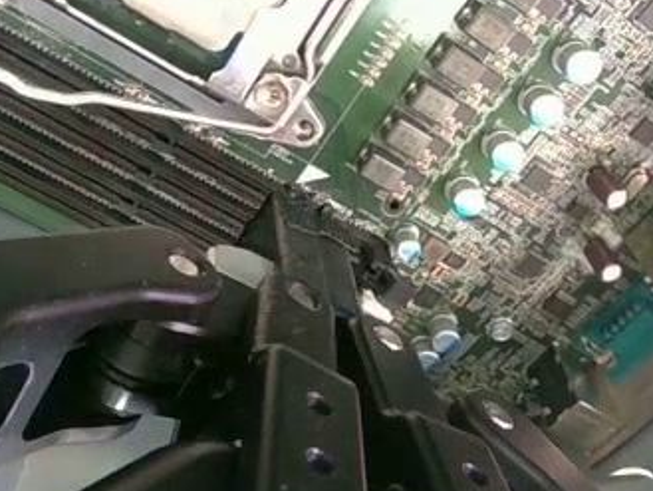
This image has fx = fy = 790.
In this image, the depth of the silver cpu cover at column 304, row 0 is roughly 18 centimeters.
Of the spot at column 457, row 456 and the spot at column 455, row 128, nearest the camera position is the spot at column 457, row 456.
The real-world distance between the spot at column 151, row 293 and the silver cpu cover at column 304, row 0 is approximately 10 centimeters.
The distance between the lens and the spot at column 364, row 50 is 19 centimeters.
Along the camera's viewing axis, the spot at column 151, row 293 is 10 centimeters out.
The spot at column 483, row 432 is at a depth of 11 centimeters.
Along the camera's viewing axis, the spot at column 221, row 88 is 19 centimeters out.
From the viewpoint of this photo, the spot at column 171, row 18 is 18 centimeters away.
